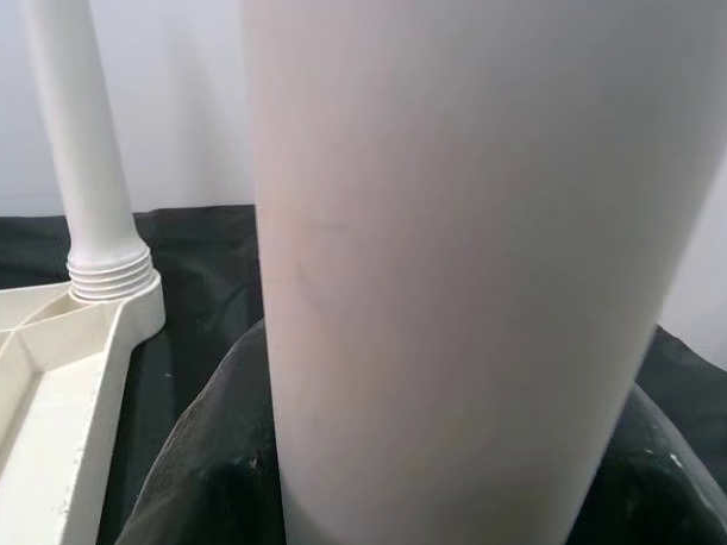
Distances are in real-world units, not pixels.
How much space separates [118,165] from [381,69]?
41.1 centimetres

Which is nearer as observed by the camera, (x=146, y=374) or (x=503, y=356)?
(x=503, y=356)

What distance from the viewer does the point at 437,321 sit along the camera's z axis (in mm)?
53

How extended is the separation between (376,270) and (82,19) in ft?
1.335

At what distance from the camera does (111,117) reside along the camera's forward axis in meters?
0.384

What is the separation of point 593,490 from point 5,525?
29.7cm

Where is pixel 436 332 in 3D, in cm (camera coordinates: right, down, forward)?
(0.8, 0.7, 5.3)

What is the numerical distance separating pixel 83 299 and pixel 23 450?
13.5cm

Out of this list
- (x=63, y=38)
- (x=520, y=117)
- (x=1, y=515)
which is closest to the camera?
(x=520, y=117)

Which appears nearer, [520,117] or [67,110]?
[520,117]

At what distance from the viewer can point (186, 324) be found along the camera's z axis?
0.404 metres

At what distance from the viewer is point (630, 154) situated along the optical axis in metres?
0.046

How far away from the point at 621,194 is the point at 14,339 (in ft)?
1.319

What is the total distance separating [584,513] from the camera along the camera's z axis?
61 millimetres

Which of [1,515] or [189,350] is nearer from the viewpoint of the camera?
[1,515]

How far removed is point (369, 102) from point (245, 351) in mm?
42

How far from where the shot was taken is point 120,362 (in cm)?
34.1

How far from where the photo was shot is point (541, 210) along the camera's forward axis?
1.88 inches

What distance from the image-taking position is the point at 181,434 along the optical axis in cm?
6.1

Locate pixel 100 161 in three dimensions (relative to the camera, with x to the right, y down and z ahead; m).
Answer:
(-0.212, -0.090, 0.384)

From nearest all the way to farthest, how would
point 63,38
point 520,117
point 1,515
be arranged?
point 520,117, point 1,515, point 63,38

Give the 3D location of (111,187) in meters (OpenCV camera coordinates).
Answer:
(-0.208, -0.070, 0.393)

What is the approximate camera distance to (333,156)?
0.049 m
